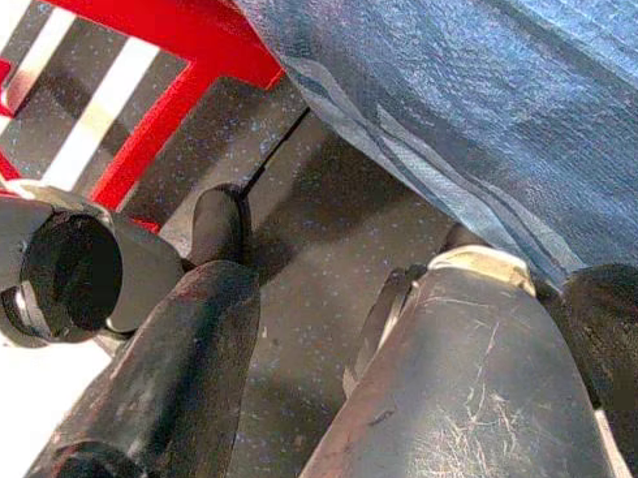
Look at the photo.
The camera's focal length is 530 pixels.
Prompt: Tell me the distance from the viewpoint to pixel 630,5.
(A) 0.165 meters
(B) 0.051 meters
(C) 0.092 meters
(D) 0.029 meters
Response: C

Prompt: quick q: pixel 117,235 farther from cam than pixel 356,292?
(A) No
(B) Yes
Response: A

Prompt: Report the depth value at pixel 386,117.
(A) 0.123 meters
(B) 0.175 meters
(C) 0.087 meters
(D) 0.248 meters
Response: D

Prompt: Distance from camera to pixel 464,198: does it exceed 0.46 meters?
(A) No
(B) Yes
Response: A

Prompt: How far off is pixel 266,468 from whoever took this picture?
(A) 1.336 meters
(B) 0.724 meters
(C) 0.213 meters
(D) 0.393 meters
Response: B

